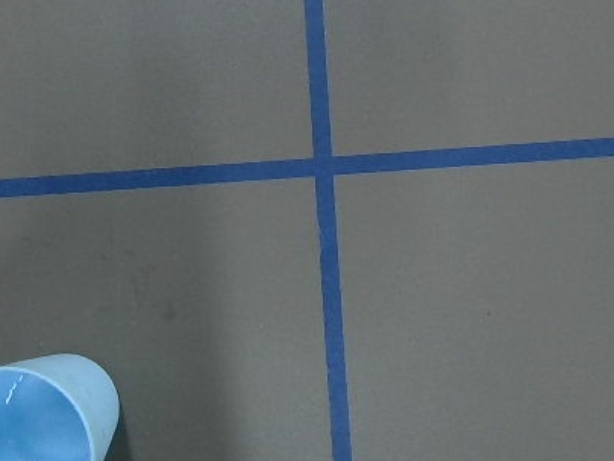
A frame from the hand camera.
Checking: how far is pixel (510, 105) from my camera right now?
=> 37.6 centimetres
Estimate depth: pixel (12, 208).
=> 37.2 centimetres
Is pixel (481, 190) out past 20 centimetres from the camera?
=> yes
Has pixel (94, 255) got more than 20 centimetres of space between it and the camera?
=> yes
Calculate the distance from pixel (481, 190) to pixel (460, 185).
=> 1.1 centimetres
